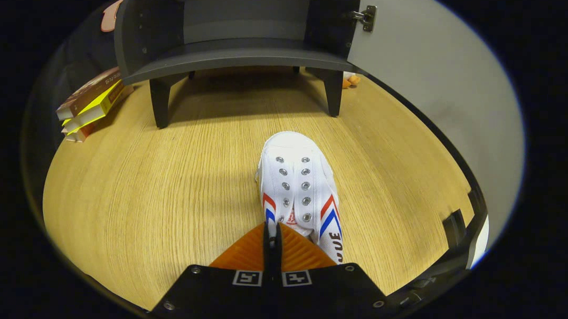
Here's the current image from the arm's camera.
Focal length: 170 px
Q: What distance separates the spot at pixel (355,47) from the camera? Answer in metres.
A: It's about 0.191m away.
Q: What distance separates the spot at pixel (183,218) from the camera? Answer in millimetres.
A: 153mm or so.
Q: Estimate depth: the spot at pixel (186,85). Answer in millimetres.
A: The camera is 322mm from the spot at pixel (186,85).
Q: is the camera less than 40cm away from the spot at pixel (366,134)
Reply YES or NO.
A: YES
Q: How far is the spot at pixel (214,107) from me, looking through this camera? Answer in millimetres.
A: Approximately 272mm.
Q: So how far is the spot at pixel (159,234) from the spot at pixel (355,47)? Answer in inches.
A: Best guess: 15.0in.
